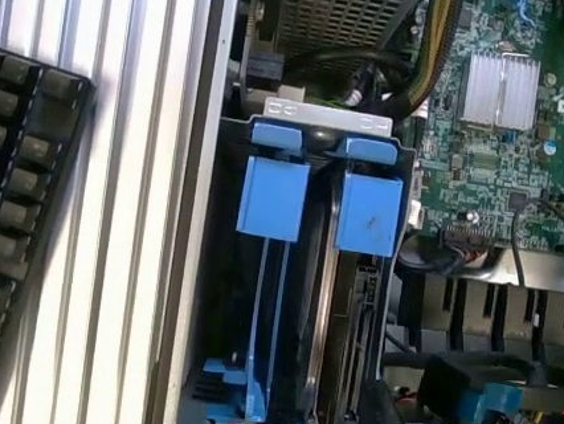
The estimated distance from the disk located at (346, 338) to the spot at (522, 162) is 0.205 meters.
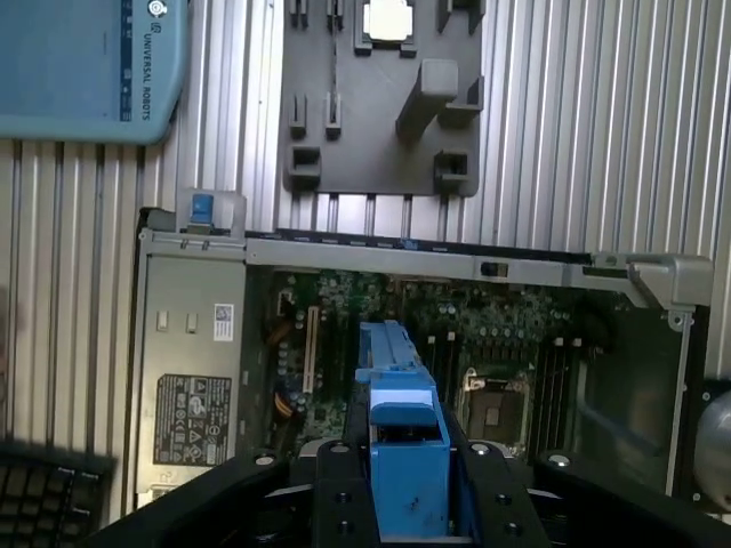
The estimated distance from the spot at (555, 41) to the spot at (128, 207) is 0.488 meters.
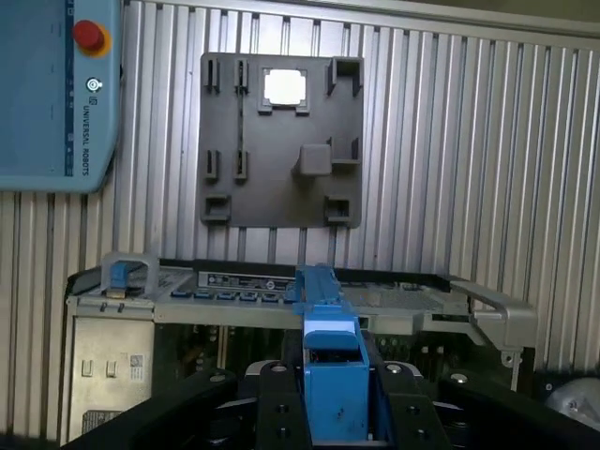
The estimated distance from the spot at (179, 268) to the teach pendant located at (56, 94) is 0.246 meters.
